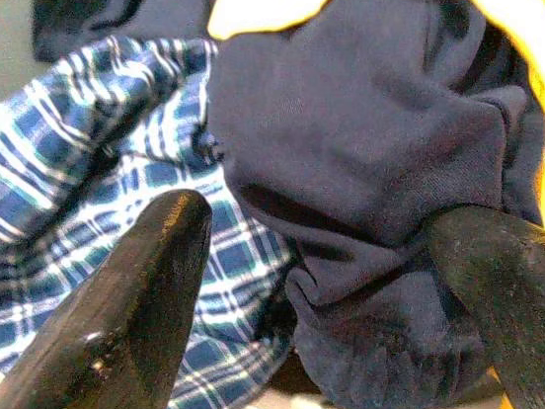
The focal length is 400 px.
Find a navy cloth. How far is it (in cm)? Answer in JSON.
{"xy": [379, 114], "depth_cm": 10.3}
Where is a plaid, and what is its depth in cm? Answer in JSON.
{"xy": [68, 160], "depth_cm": 17.5}
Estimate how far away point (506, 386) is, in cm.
8.4
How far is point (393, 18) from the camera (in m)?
0.106
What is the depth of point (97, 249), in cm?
17.2
